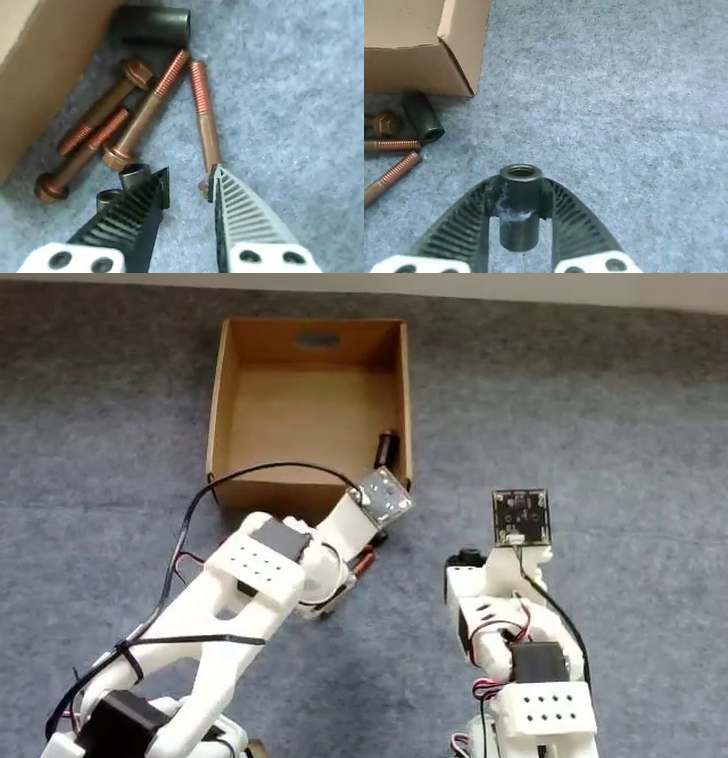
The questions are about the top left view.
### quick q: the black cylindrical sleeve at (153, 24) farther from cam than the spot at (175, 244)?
No

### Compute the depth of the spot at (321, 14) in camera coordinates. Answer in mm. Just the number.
124

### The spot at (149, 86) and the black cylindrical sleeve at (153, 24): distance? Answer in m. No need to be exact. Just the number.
0.03

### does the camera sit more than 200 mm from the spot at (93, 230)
No

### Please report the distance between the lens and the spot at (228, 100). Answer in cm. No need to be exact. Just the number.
14

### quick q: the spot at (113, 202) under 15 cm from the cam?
Yes

